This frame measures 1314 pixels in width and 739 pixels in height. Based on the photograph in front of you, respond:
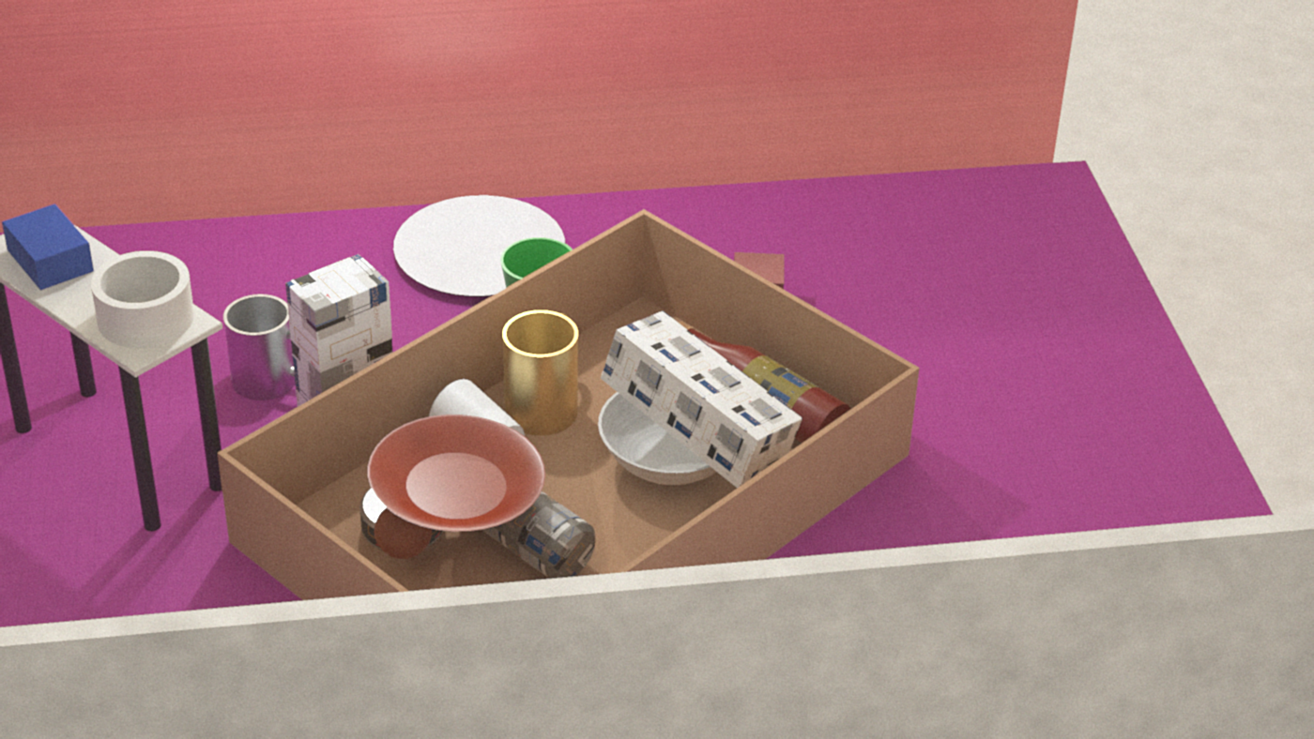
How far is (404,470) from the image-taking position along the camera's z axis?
2.280 metres

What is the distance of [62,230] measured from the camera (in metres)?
2.290

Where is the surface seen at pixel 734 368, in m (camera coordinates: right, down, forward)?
(0.080, -0.001, 2.366)

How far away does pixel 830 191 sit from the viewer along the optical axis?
9.306ft

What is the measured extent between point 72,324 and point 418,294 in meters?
0.515

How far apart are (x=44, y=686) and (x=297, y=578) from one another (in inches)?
19.91

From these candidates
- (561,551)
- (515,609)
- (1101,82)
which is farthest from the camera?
(1101,82)

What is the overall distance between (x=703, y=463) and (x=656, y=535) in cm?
11.8

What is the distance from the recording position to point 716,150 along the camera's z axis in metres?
2.980

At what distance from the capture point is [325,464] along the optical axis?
7.770 ft

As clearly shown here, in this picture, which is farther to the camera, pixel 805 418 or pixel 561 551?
pixel 805 418

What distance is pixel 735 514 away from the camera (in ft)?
7.321

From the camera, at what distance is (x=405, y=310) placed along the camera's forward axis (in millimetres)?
2628

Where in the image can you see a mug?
(541, 371)

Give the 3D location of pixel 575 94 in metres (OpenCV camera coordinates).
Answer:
(-0.103, -0.349, 2.894)

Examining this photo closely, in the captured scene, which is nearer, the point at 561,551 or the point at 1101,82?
the point at 561,551

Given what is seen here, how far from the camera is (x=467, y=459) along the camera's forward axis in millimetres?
2305

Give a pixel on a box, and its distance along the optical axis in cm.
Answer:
(337, 324), 236.5 cm

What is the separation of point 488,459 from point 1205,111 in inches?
111.57
